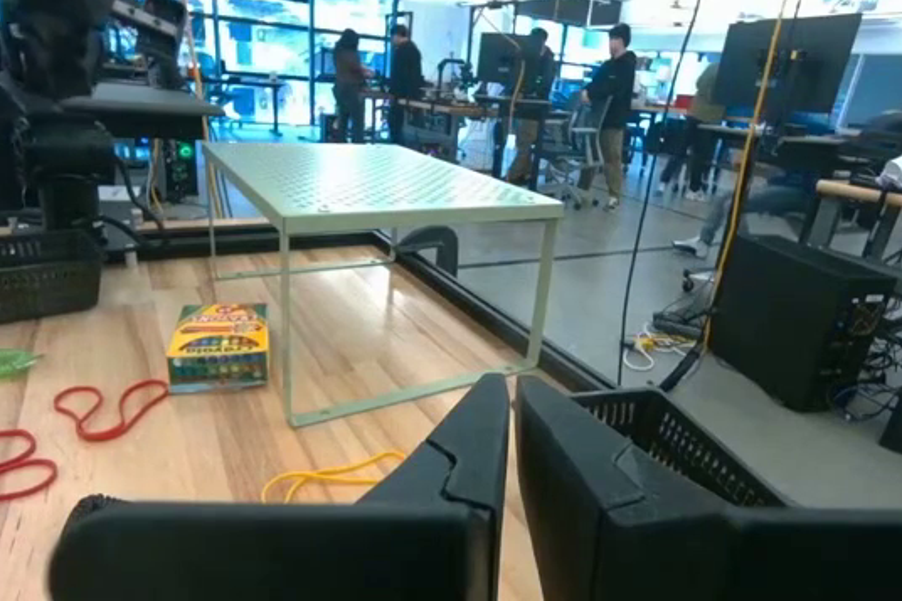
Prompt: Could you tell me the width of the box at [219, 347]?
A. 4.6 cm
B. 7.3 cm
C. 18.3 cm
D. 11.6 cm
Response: B.

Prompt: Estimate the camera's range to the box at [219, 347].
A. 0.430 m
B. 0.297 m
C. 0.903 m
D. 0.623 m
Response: A.

